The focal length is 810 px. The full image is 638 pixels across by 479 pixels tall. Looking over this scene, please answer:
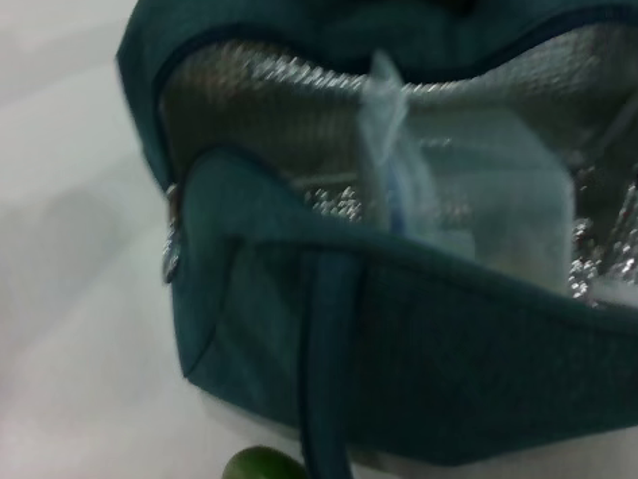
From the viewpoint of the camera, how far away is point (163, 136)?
1.040ft

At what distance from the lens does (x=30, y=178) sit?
1.755 ft

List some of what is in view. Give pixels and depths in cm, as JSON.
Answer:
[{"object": "lunch box", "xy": [480, 192], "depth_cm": 29.3}]

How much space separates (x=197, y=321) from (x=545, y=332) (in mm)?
148

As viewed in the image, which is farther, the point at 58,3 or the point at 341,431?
the point at 58,3

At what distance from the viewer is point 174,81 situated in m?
0.305

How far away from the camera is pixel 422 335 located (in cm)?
25.6

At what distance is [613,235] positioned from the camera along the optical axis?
32.3 centimetres

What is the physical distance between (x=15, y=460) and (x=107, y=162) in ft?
0.721

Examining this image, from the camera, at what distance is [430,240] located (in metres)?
0.282

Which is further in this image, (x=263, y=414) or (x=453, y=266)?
(x=263, y=414)

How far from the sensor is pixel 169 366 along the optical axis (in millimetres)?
418

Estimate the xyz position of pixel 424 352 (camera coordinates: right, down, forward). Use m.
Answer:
(0.034, 0.036, 0.262)

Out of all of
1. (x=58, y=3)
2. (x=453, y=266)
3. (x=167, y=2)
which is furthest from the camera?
(x=58, y=3)

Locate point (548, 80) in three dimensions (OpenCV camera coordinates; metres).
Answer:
(0.087, -0.060, 0.305)

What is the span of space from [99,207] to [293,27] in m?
0.252

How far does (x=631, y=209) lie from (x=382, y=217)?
0.104m

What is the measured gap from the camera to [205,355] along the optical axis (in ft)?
1.141
